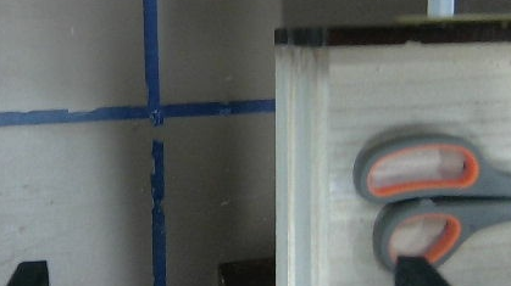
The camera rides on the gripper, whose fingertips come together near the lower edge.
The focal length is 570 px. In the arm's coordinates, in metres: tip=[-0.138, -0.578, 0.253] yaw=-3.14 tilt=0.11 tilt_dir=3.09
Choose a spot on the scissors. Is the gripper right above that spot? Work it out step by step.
Scissors: pixel (440, 190)
Where the gripper would land: (155, 108)
Gap right in the image ≈ 0.150 m
Gap up in the image ≈ -0.030 m
Image right, in the arm's axes = (cos(yaw), sin(yaw)) = (cos(-3.14), sin(-3.14)) = (-1.000, -0.002)
Image up, in the arm's axes = (-sin(yaw), cos(yaw)) = (0.002, -1.000)
Move = gap right × image right + gap up × image up = 0.150 × (-1.000, -0.002) + (-0.030) × (0.002, -1.000) = (-0.150, 0.030) m
Goal = tip + move = (-0.138, -0.578) + (-0.150, 0.030) = (-0.288, -0.548) m
Length of the move = √((-0.150)² + 0.030²) = 0.153 m
Lined up (within 0.02 m)? 0.153 ≥ 0.02, so no
